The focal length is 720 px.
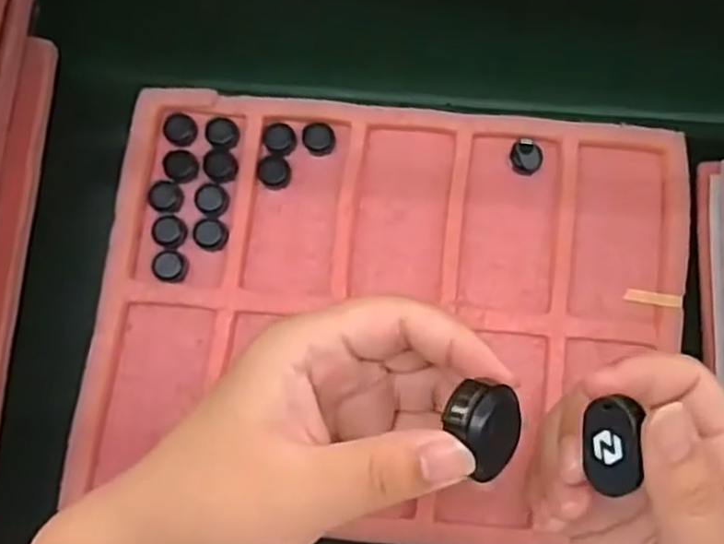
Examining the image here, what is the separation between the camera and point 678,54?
733mm

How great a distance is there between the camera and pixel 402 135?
2.132 ft

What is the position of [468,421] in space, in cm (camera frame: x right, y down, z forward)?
(3.1, 4.3, 20.6)

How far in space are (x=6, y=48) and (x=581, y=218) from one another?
0.498 m

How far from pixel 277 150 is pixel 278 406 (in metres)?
0.467

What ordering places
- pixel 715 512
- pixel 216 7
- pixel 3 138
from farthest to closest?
1. pixel 216 7
2. pixel 3 138
3. pixel 715 512

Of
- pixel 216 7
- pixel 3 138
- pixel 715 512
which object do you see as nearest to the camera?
pixel 715 512

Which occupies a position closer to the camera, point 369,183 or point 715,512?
point 715,512

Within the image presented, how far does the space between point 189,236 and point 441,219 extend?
22.5 centimetres

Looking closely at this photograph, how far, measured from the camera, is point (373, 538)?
1.931 feet

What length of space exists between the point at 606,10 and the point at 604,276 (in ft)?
1.049

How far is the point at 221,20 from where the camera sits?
3.344 ft

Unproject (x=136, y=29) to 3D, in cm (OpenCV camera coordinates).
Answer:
(-30.5, -33.0, 100.5)

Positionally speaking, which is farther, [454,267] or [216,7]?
[216,7]

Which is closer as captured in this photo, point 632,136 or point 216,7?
point 632,136

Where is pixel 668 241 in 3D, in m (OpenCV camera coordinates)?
(0.271, -0.027, 0.616)

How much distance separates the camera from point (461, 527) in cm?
58.8

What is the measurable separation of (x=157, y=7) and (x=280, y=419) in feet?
2.980

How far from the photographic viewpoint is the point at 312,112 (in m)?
0.661

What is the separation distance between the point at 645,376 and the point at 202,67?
936 mm

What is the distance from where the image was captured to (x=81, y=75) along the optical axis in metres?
1.014

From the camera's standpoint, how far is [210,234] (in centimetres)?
65.3

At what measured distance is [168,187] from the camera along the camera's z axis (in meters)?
0.665
